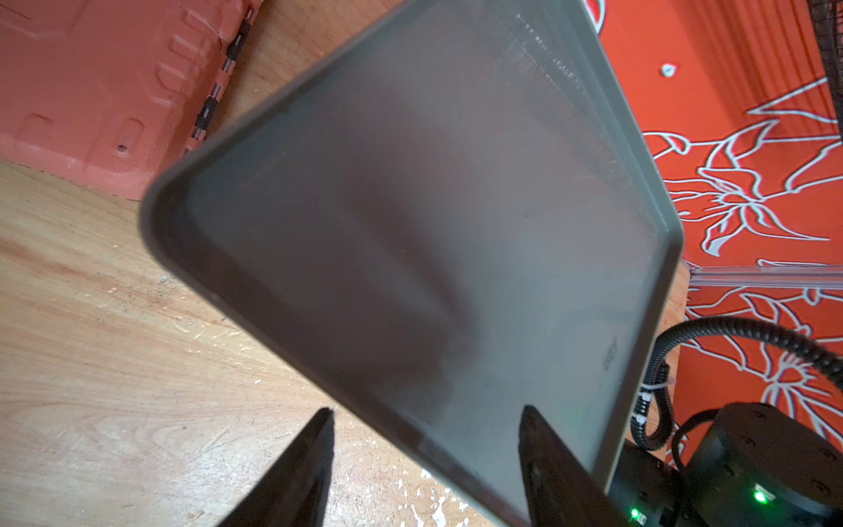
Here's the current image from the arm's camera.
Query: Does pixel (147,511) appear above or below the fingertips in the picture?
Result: below
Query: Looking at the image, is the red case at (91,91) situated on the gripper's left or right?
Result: left
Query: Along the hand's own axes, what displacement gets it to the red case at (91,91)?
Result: left: 0.192 m, then up: 0.091 m, then forward: 0.128 m
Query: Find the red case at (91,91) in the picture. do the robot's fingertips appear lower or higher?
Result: lower
